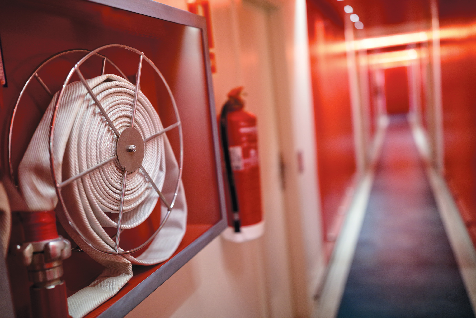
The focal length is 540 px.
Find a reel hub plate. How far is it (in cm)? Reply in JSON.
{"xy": [130, 149], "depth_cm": 118.2}
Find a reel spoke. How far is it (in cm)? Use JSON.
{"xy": [121, 212], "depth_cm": 114.4}
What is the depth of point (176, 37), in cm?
138.9
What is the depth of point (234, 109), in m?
1.78
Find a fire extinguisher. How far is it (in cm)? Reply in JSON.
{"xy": [242, 168], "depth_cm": 177.6}
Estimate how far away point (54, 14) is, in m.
1.11
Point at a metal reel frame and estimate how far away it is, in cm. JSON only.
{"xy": [114, 129], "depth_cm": 114.3}
